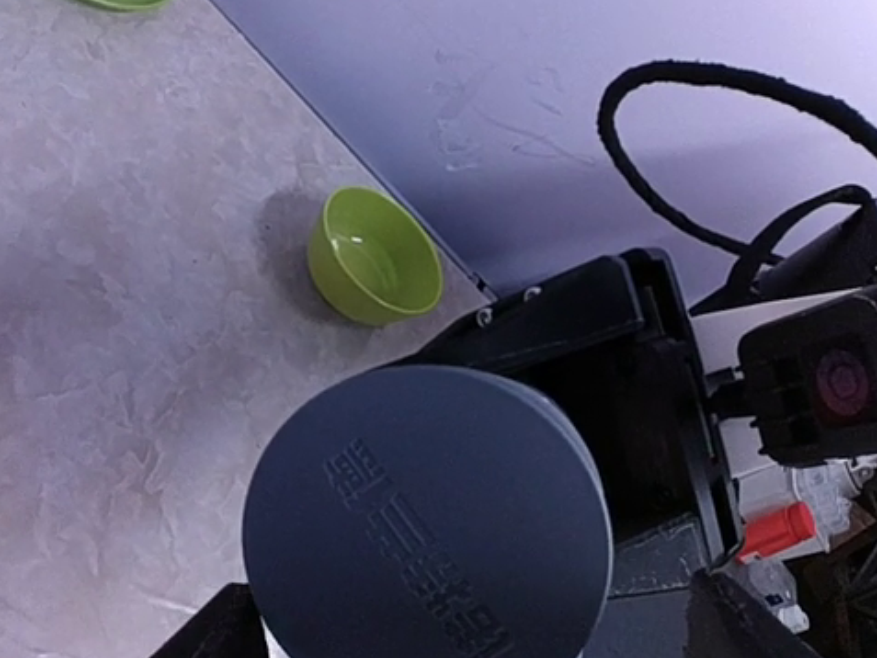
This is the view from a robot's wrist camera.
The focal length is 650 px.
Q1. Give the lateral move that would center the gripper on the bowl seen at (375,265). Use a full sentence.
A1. The TCP must translate sideways to align with the bowl seen at (375,265), by 2.9 in to the left.

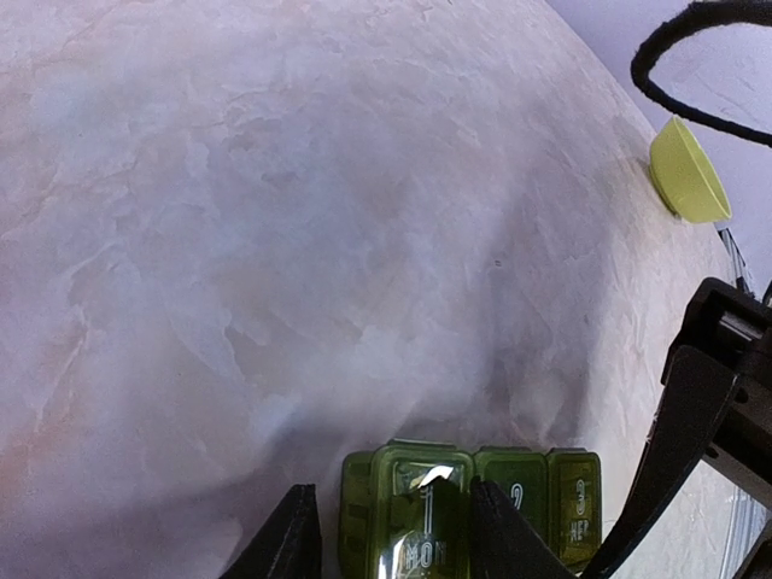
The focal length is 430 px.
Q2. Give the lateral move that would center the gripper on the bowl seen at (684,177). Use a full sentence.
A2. The TCP must translate sideways to align with the bowl seen at (684,177), by 10.3 in to the right.

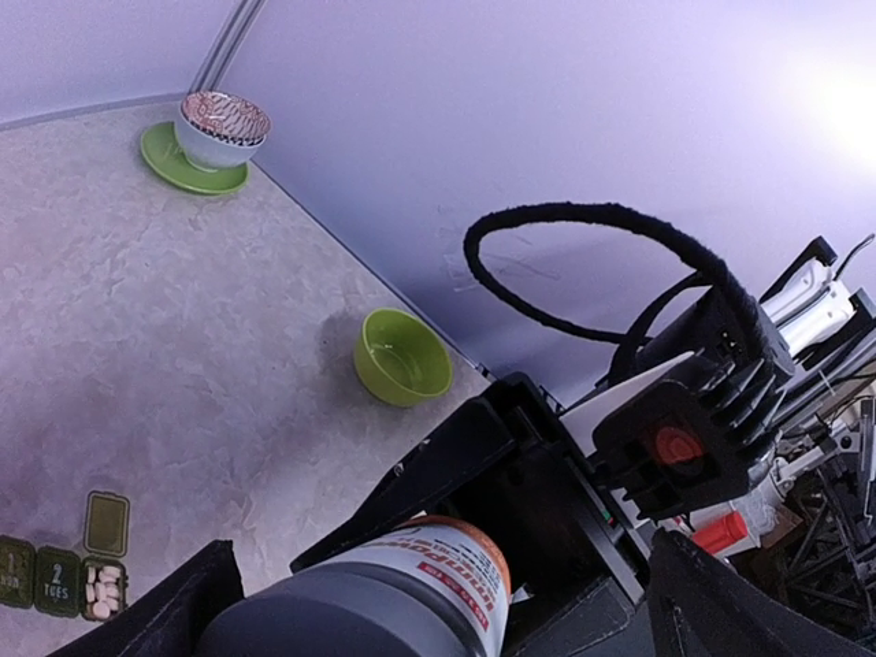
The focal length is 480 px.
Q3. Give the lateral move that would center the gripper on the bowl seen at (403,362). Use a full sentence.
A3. The TCP must translate sideways to align with the bowl seen at (403,362), by 1.6 in to the left.

